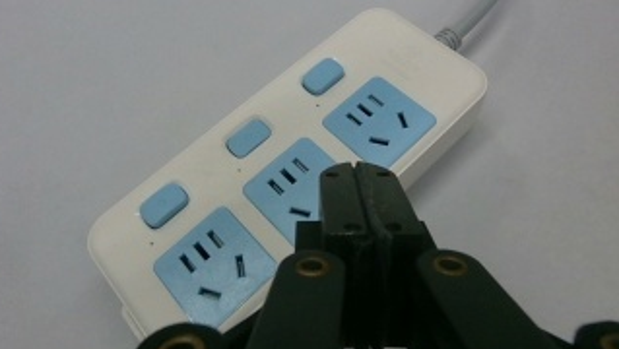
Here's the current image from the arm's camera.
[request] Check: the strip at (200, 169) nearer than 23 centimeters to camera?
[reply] yep
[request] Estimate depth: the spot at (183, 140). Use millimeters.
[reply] 213 millimeters
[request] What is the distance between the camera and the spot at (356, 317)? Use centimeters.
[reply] 8 centimeters
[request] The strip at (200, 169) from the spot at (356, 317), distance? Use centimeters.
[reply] 11 centimeters
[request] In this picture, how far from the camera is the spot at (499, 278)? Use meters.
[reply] 0.17 meters
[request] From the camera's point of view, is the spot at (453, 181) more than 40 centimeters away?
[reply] nope
